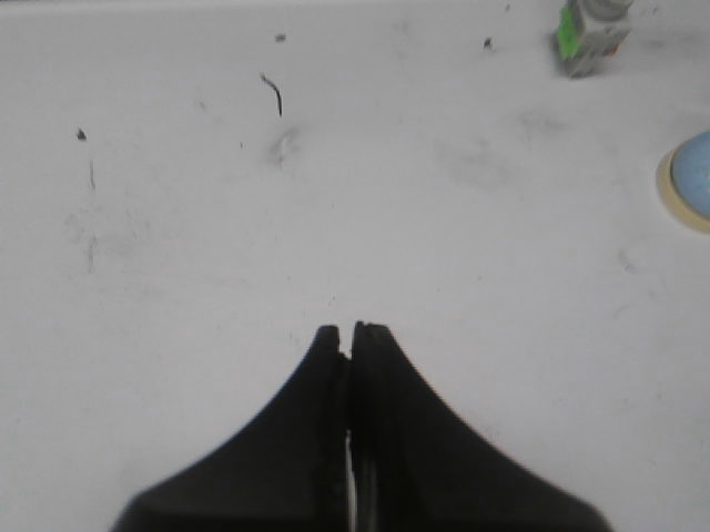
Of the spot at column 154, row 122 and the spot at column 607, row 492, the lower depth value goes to the spot at column 607, row 492.
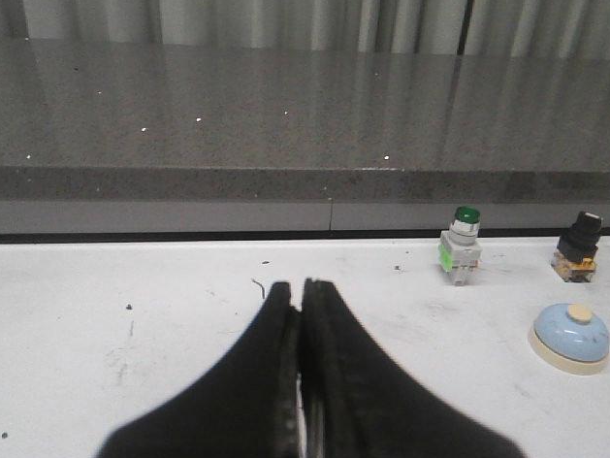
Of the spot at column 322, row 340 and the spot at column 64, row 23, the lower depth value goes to the spot at column 322, row 340.
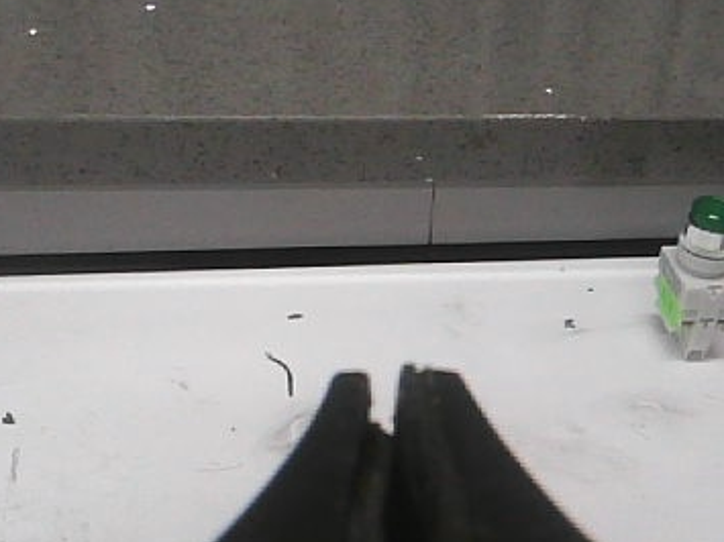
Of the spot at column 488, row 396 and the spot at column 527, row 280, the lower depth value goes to the spot at column 488, row 396.
